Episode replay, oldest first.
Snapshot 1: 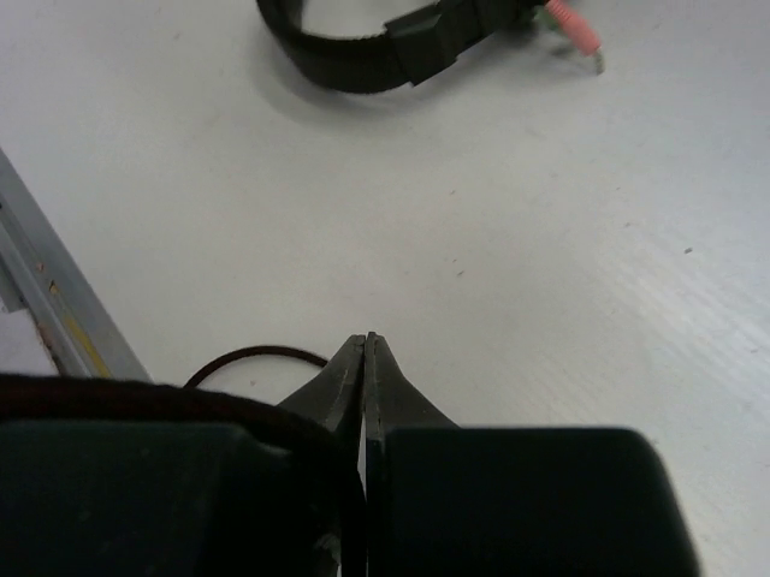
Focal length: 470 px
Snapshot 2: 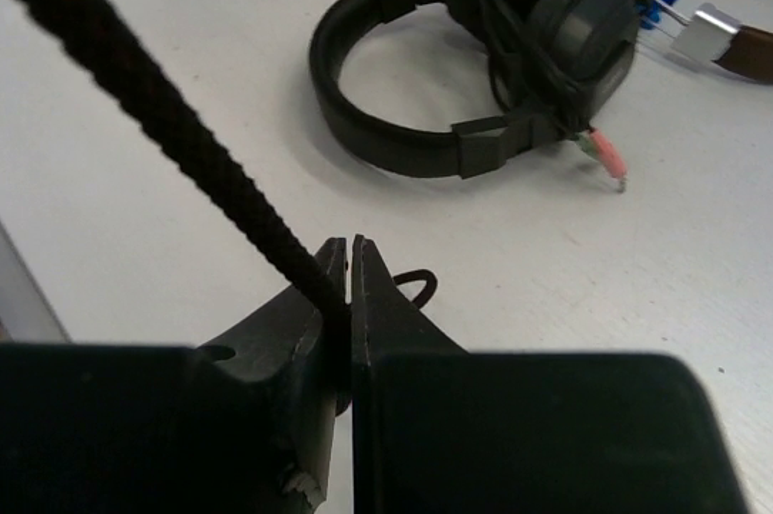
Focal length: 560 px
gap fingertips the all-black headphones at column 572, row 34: 0.184 meters
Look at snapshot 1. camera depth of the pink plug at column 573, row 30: 0.207 meters
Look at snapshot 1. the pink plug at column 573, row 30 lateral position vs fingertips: Right by 0.089 meters
